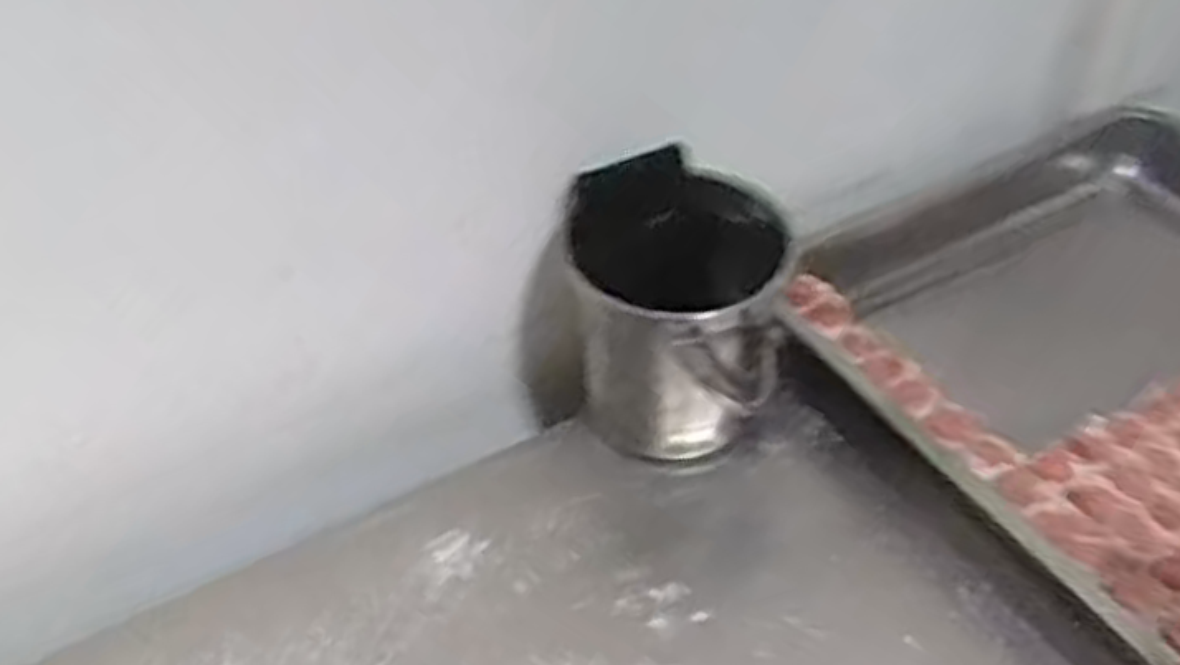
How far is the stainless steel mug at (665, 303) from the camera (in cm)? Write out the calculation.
Endpoints: (673, 143), (673, 464)
True size ≈ 19.1 cm
Apparent size = 464 - 143 = 321 px
Focal length ≈ 1230 px
Distance from the camera = focal length × true size / apparent size = 1230 × 19.1 / 321 = 73.2 cm
